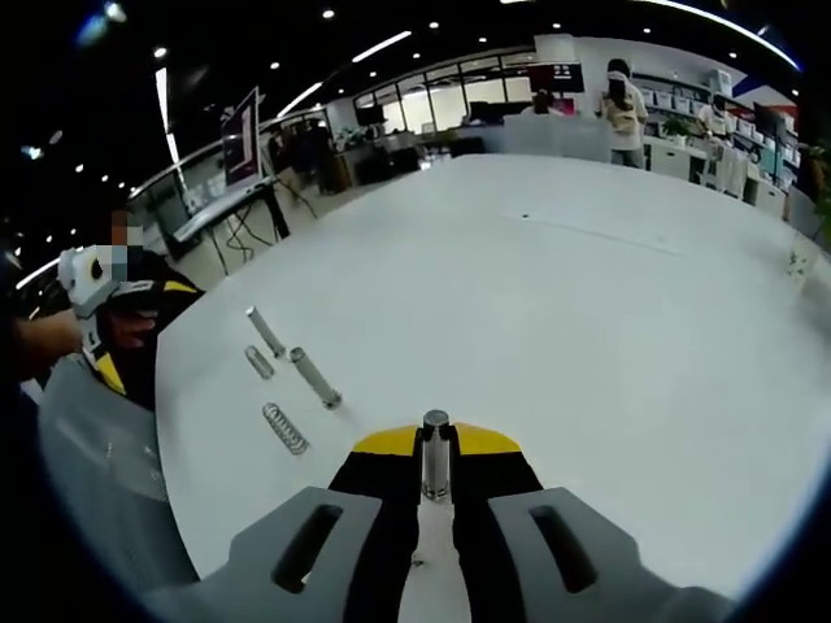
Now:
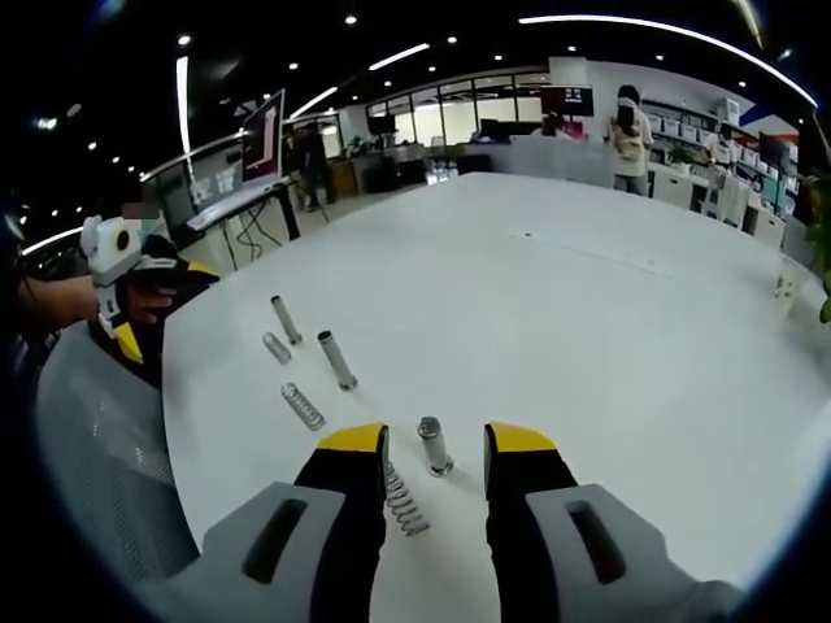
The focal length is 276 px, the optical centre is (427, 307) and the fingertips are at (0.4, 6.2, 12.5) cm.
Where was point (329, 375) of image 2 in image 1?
[311, 392]
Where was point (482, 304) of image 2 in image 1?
[480, 297]
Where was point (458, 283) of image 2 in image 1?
[454, 275]
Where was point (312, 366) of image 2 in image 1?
[294, 382]
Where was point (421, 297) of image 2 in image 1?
[413, 294]
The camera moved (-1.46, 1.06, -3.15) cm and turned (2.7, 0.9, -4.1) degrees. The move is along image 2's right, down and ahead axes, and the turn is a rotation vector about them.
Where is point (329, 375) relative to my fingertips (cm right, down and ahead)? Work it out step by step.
In image 1: (311, 392)
Lens distortion: too large to triangulate
Depth by eye ≈ 23.8 cm
Right of the camera ≈ -9.1 cm
Down from the camera ≈ 6.3 cm
Offset = (right, down, depth) − fingertips = (-9.1, 6.3, 23.8) − (0.4, 6.2, 12.5) = (-9.5, 0.1, 11.3) cm
Between the fingers? no
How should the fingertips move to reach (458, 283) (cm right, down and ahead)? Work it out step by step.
In image 1: (454, 275)
Lens distortion: small
Without the rotation = (454, 275) rotated by (-2.7, -0.9, 4.1) degrees = (451, 290)
Disparity in x = 451 − 458 = -7 px, too small to triangulate
Depth by eye ≈ 33.9 cm
Right of the camera ≈ 4.0 cm
Down from the camera ≈ -3.0 cm
Offset = (right, down, depth) − fingertips = (4.0, -3.0, 33.9) − (0.4, 6.2, 12.5) = (3.6, -9.2, 21.4) cm
Between the fingers? no
